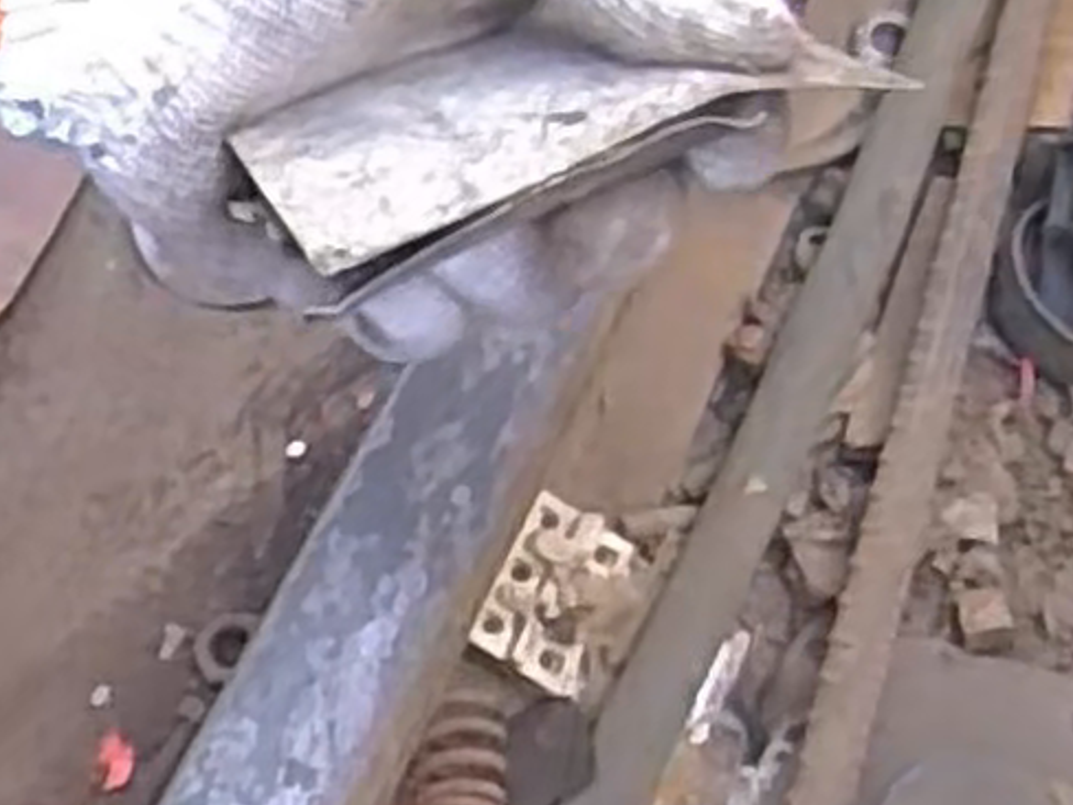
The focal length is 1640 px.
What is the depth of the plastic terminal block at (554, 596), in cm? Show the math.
Edge pixels: (603, 517), (519, 680)
Physical size ≈ 4.7 cm
Apparent size = √((603 - 519)² + (680 - 517)²) = 183 px
Distance from the camera = focal length × physical size / apparent size = 1640 × 4.7 / 183 = 42.1 cm
